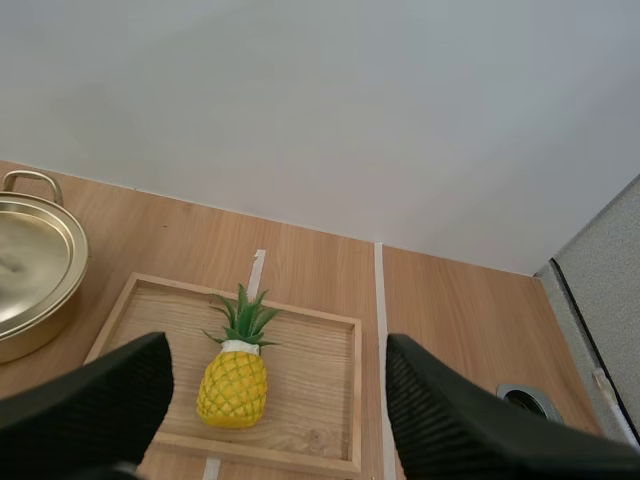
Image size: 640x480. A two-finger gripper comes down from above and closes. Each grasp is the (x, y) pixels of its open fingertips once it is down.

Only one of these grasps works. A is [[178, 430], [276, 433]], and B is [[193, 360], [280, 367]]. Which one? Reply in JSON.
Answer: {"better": "B", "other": "slips"}

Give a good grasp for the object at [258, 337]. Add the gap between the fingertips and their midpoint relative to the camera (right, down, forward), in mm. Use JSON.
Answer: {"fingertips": [[202, 358], [275, 369]], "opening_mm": 70, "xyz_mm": [-79, 114, 369]}

